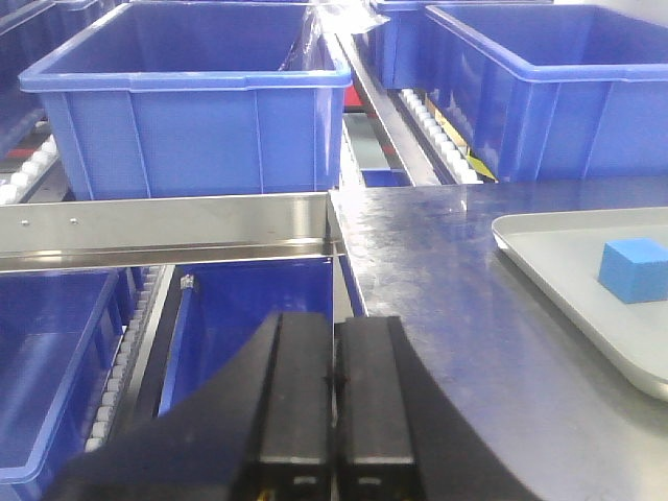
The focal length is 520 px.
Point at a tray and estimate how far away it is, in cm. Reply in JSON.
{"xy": [553, 261], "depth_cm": 44.0}
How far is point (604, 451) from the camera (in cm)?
27.4
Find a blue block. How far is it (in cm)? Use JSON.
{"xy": [634, 269], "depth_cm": 36.6}
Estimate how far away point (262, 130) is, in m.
0.591
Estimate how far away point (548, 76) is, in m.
0.578
